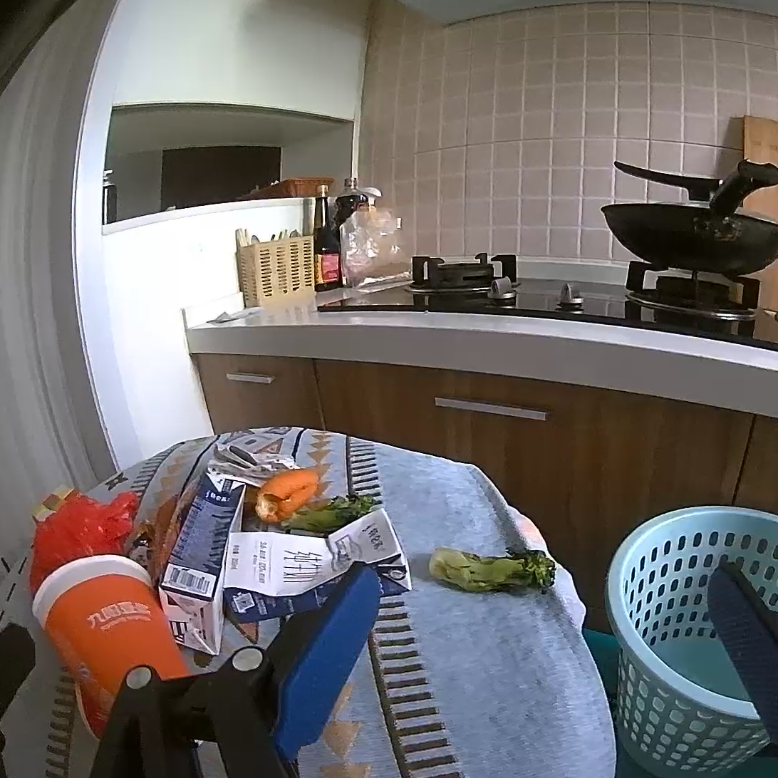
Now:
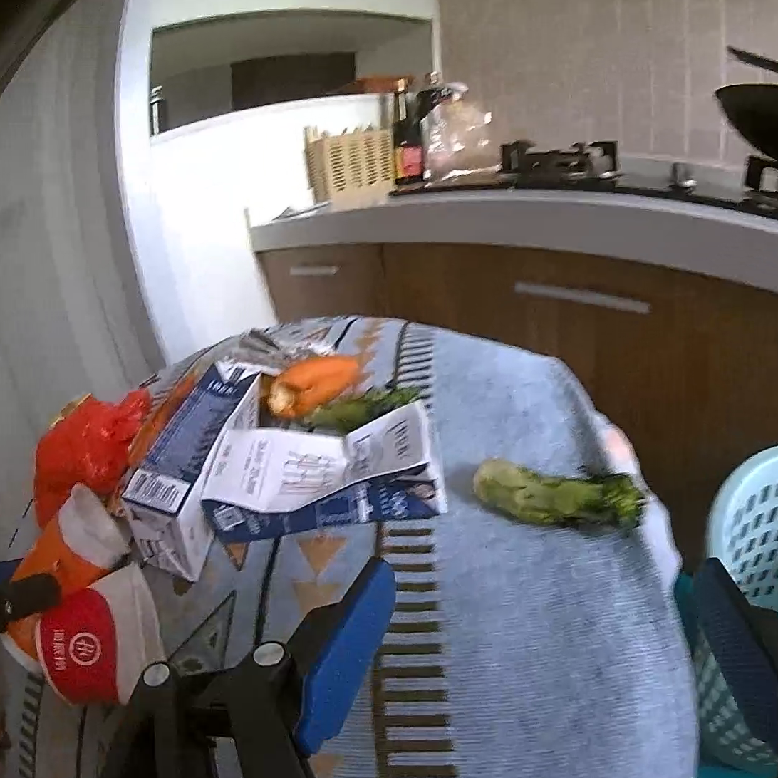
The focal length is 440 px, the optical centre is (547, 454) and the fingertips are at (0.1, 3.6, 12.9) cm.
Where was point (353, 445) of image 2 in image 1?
[335, 543]
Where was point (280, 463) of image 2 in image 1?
[279, 558]
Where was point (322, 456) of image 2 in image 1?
[311, 552]
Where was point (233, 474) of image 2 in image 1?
[246, 568]
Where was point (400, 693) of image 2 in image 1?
[405, 713]
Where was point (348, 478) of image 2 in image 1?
[336, 568]
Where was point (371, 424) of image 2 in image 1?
[348, 526]
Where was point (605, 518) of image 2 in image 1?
[527, 582]
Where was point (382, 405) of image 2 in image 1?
[349, 511]
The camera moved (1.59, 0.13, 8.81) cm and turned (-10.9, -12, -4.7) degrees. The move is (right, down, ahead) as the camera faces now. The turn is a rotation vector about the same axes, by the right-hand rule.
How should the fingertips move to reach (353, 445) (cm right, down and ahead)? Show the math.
Match in image 1: (335, 543)
Lens distortion: too large to triangulate
Estimated depth ≈ 22.3 cm
Right of the camera ≈ -10.6 cm
Down from the camera ≈ -0.5 cm
Offset = (right, down, depth) − fingertips = (-10.6, -0.5, 22.3) − (0.1, 3.6, 12.9) = (-10.7, -4.1, 9.4) cm
Between the fingers? no
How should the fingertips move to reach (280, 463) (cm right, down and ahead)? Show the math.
Match in image 1: (279, 558)
Lens distortion: too large to triangulate
Estimated depth ≈ 20.3 cm
Right of the camera ≈ -14.2 cm
Down from the camera ≈ 0.5 cm
Offset = (right, down, depth) − fingertips = (-14.2, 0.5, 20.3) − (0.1, 3.6, 12.9) = (-14.3, -3.1, 7.4) cm
Between the fingers? no
